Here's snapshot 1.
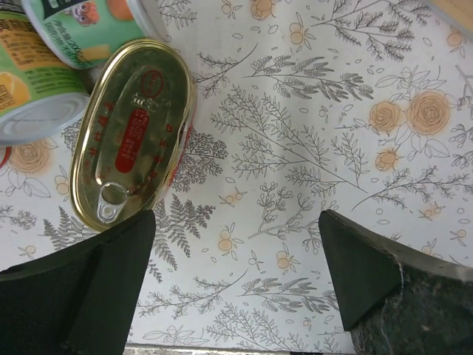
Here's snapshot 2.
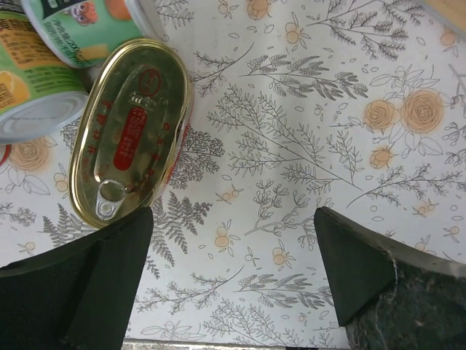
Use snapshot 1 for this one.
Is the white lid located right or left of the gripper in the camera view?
left

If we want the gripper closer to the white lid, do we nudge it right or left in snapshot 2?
left

